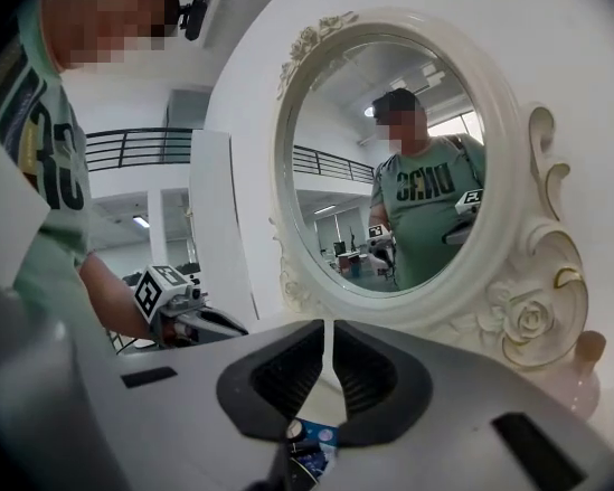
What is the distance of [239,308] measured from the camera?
0.98 meters

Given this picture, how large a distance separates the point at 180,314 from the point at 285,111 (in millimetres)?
530

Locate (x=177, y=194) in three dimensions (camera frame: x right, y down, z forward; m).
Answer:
(-2.680, -1.026, 2.981)

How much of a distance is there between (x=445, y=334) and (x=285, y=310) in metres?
0.48

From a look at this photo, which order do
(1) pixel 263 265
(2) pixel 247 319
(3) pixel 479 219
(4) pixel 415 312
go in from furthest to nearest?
1. (2) pixel 247 319
2. (1) pixel 263 265
3. (4) pixel 415 312
4. (3) pixel 479 219

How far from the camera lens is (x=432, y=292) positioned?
0.19 m

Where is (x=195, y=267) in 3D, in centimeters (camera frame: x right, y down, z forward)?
(-147.4, 29.8, 203.9)

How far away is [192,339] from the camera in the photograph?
201mm

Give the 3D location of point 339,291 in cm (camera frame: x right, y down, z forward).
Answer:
(6.9, 10.0, 35.4)

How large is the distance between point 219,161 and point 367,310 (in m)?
1.17

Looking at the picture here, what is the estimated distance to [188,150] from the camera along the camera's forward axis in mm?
2996

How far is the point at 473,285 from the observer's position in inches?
5.60

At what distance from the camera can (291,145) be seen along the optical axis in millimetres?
465

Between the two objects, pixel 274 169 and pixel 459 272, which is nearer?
pixel 459 272

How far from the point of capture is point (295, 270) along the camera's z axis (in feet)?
1.51

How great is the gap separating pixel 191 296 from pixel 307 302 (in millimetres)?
290

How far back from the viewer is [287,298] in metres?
0.52

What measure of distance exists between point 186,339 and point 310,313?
0.32m

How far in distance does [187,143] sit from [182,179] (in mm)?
953

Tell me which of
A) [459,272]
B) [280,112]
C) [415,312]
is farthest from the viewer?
[280,112]

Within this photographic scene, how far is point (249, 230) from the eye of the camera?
0.86 m

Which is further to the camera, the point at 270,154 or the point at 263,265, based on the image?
the point at 263,265
